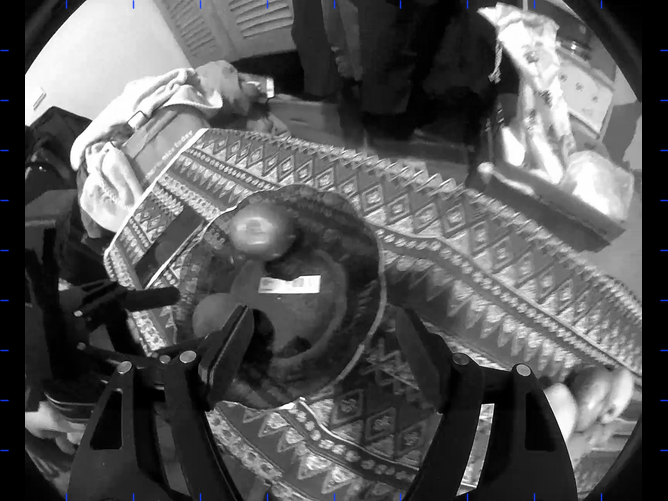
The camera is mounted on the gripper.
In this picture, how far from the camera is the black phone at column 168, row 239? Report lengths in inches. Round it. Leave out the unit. 14
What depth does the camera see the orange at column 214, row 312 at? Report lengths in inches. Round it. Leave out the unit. 8
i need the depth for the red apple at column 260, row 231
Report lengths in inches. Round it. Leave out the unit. 9
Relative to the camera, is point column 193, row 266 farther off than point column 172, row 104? No.
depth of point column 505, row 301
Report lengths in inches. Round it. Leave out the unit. 7
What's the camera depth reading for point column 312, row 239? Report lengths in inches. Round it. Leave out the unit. 11
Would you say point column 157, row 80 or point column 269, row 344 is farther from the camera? point column 157, row 80
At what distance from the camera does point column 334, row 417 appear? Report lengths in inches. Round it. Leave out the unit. 6
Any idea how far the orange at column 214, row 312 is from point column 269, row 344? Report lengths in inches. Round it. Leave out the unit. 3
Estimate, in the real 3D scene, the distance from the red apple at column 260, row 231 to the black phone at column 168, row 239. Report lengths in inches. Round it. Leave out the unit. 9
